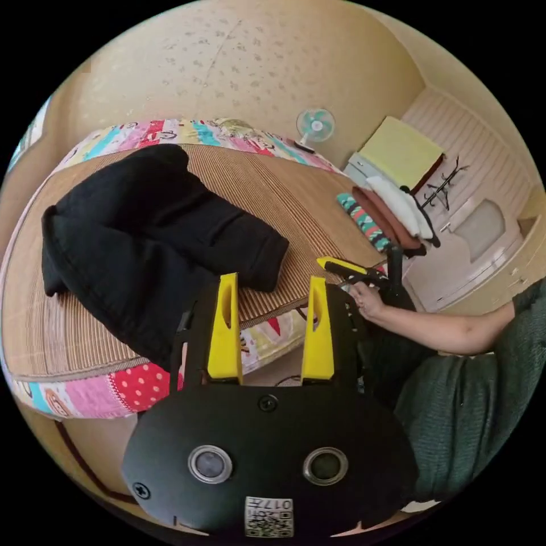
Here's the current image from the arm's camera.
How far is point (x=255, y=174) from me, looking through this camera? 0.566 metres.
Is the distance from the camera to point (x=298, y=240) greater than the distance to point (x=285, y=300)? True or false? True.
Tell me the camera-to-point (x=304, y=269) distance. 0.389 metres.
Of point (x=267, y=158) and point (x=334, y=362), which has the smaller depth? Point (x=334, y=362).
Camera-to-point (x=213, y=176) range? 0.445 metres.
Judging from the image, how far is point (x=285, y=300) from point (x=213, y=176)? 0.460 metres.
